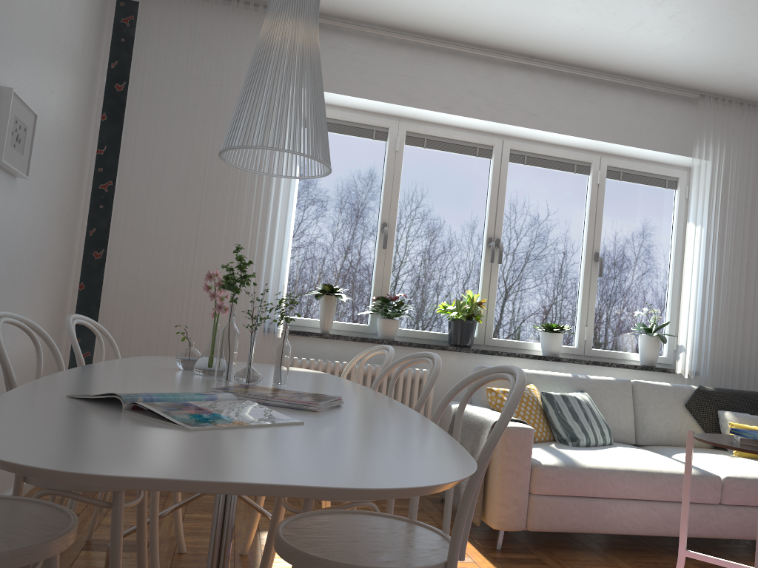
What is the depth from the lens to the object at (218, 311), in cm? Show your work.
Edges: (217, 269), (206, 374)
Actual size parallel to the image plane: about 34.7 cm
Size in the image = sqrt((217 - 206)^2 + (374 - 269)^2) = 106 px
Focal length: about 660 px
Distance = focal length * actual size / size in the image = 660 * 34.7 / 106 = 216.1 cm
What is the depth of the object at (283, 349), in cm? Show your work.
Edges: (285, 293), (285, 386)
Actual size parallel to the image plane: about 29.6 cm
Size in the image = 386 - 293 = 93 px
Distance = focal length * actual size / size in the image = 660 * 29.6 / 93 = 210.1 cm
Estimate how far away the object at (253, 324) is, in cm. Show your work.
Edges: (264, 284), (251, 384)
Actual size parallel to the image plane: about 29.8 cm
Size in the image = sqrt((264 - 251)^2 + (384 - 284)^2) = 101 px
Distance = focal length * actual size / size in the image = 660 * 29.8 / 101 = 194.7 cm
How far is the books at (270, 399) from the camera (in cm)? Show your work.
Edges: (214, 388), (341, 404)
Actual size parallel to the image plane: about 31.2 cm
Size in the image = sqrt((341 - 214)^2 + (404 - 388)^2) = 128 px
Distance = focal length * actual size / size in the image = 660 * 31.2 / 128 = 160.9 cm
